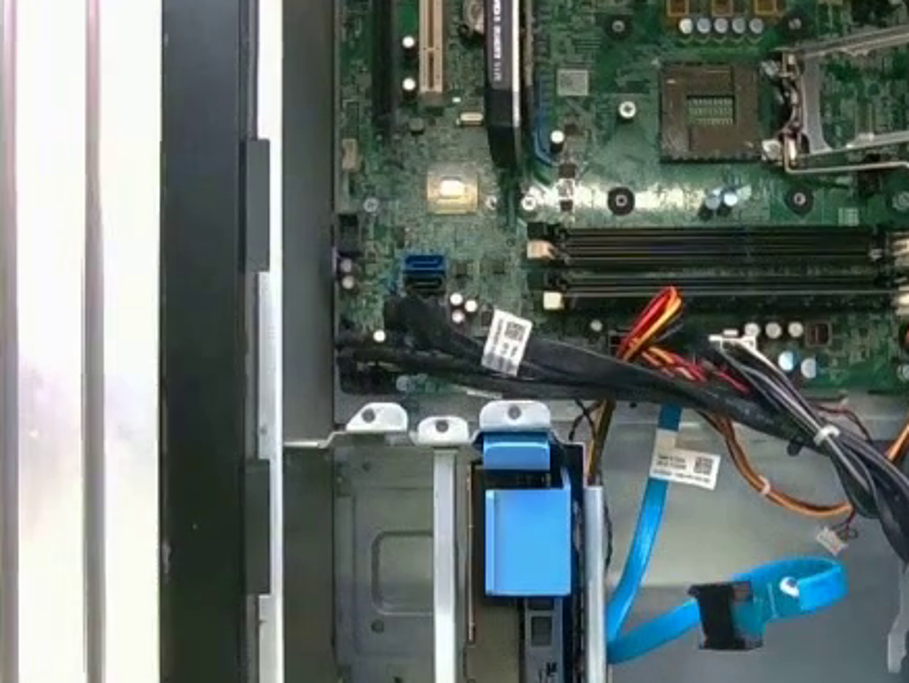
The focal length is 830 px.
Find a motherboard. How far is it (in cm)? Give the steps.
Pixel: (569, 100)
Endpoints: (341, 151), (878, 151)
Apparent size = 878 - 341 = 537 px
Physical size: about 22.3 cm
Distance from the camera = focal length * physical size / apparent size = 830 * 22.3 / 537 = 34.5 cm
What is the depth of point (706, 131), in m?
0.346
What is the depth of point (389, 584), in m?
0.359
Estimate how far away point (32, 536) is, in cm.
36.8
